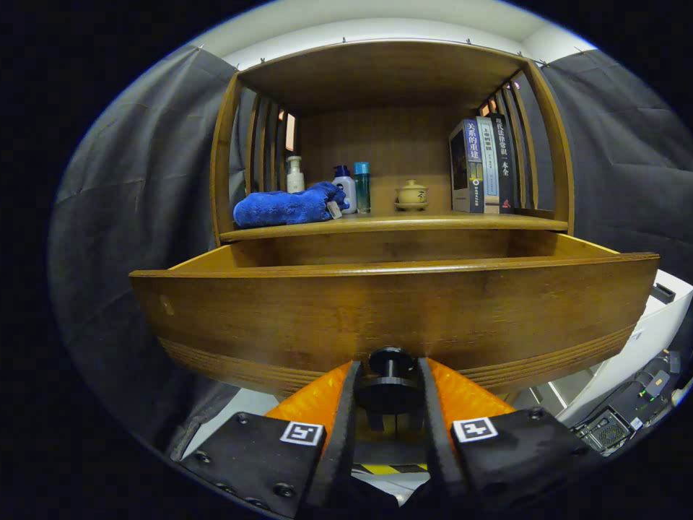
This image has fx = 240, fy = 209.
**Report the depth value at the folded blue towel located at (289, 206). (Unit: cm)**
Approximately 35.6 centimeters.

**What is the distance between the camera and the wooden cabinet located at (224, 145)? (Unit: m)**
Somewhere near 0.329 meters.

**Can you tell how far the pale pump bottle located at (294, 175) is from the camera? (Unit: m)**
About 0.570 meters from the camera.

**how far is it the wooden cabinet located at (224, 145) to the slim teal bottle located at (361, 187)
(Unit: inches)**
Approximately 13.7 inches.

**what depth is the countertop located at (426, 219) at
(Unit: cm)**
Roughly 28.8 centimeters.

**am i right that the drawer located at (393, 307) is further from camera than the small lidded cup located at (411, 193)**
no

